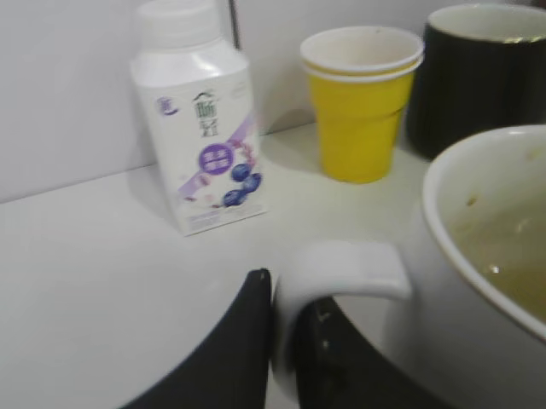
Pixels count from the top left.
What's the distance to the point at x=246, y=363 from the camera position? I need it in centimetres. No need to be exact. 7
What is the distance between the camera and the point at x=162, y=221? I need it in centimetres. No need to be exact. 26
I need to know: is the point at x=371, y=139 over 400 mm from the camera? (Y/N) N
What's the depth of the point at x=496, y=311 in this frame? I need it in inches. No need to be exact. 3
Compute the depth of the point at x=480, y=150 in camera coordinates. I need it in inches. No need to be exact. 4
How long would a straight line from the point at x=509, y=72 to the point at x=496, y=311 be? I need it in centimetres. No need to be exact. 22
